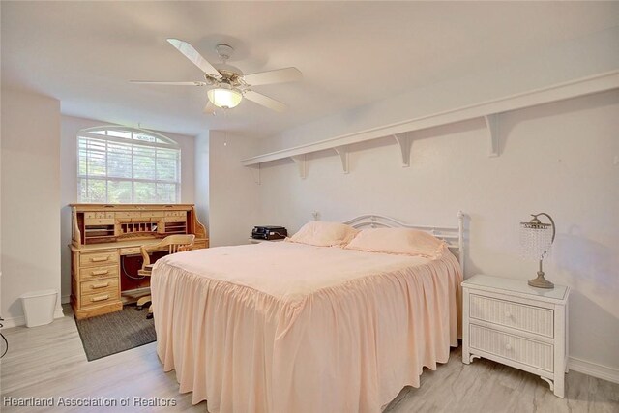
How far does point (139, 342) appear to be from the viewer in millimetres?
2660

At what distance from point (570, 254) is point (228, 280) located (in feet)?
8.12

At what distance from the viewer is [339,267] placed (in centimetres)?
197

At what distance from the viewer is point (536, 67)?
2248 mm

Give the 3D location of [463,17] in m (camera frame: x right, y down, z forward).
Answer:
(0.97, -1.19, 1.81)

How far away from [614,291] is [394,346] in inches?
64.1

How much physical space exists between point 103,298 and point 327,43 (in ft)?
12.1

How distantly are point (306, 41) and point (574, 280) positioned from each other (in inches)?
104

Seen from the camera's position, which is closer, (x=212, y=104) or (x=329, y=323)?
(x=329, y=323)

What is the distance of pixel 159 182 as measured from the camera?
14.8ft

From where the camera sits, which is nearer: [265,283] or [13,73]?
[265,283]

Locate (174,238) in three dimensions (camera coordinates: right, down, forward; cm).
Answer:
(-178, 42, 378)

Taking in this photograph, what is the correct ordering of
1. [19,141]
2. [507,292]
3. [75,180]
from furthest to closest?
[75,180], [19,141], [507,292]

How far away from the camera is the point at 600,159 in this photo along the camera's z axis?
2.03 meters

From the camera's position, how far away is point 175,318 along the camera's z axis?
2084mm

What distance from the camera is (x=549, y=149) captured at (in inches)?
88.0

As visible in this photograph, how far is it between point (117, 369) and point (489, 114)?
354 cm

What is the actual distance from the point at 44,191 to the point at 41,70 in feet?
4.55

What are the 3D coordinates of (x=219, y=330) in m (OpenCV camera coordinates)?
(-0.53, 0.72, 1.67)

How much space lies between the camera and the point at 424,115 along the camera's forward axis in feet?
9.02

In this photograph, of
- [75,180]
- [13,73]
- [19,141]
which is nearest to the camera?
[13,73]

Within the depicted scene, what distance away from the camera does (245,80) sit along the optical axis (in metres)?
2.03
